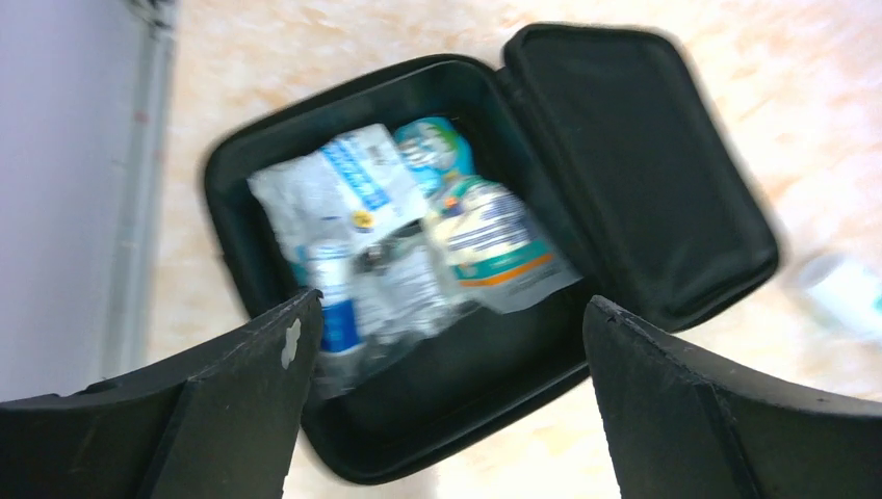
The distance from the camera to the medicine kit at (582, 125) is 33.0 centimetres.
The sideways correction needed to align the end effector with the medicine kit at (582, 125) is 9.9 centimetres right.
